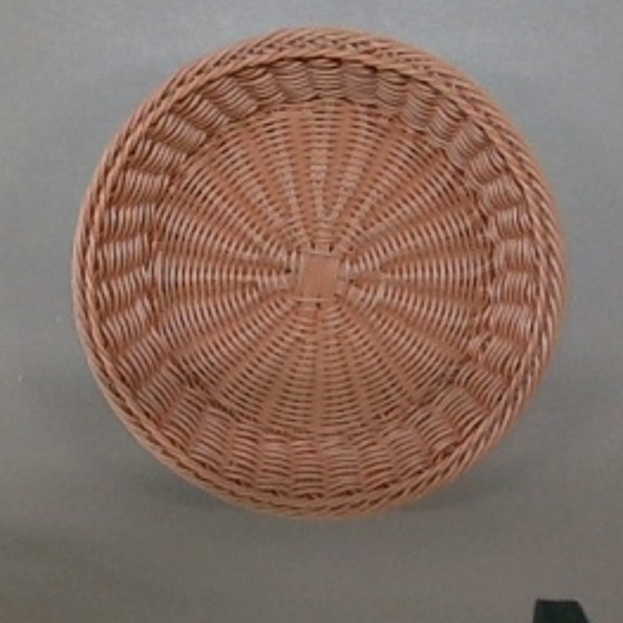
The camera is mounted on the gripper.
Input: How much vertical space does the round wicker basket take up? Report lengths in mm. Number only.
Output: 55
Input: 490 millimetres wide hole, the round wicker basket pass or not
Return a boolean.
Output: true
